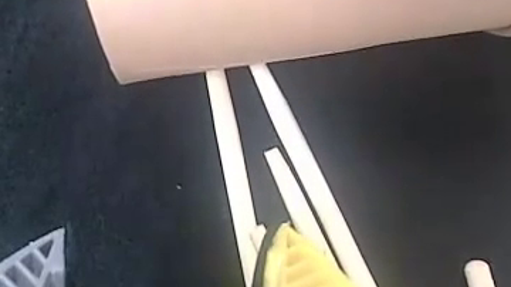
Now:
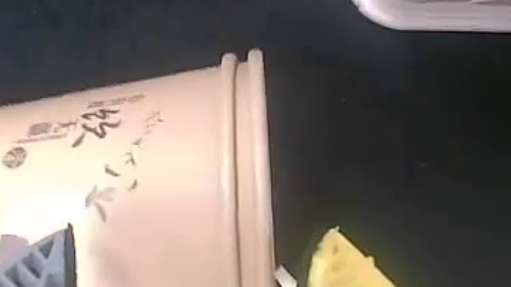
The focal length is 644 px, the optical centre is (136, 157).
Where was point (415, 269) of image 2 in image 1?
[384, 89]
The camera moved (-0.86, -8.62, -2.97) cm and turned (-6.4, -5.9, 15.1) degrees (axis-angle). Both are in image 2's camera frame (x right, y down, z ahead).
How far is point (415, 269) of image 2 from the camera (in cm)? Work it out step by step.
Same point in image 1: (384, 89)
Lens distortion: small
With the camera's turn undone = (384, 89) rotated by (6.4, 5.9, -15.1) degrees = (432, -65)
Parallax in y = -65 − 269 = -334 px
Pixels from centre = -65 − 157 = -222 px
Depth = (focal length × move down − pixels from centre × move ahead) / parallax = (644 × (-8.62) − (-222) × (-2.97)) / (-334) = (-5551.28 − 659.34) / (-334) = -6210.62 / (-334) = 18.6 cm
